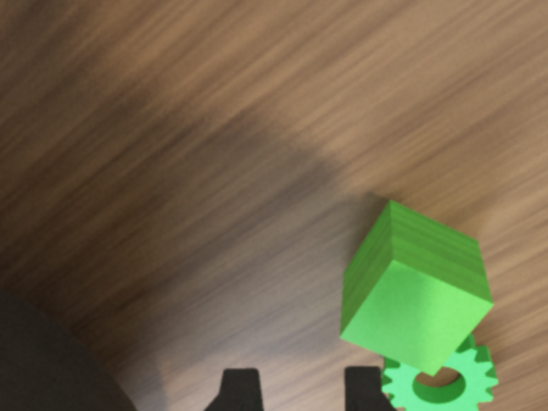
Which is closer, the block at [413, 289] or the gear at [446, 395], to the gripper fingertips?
block
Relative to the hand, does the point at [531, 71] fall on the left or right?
right
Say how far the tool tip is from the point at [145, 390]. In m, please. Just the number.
0.085
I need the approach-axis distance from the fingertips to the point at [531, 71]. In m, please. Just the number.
0.039
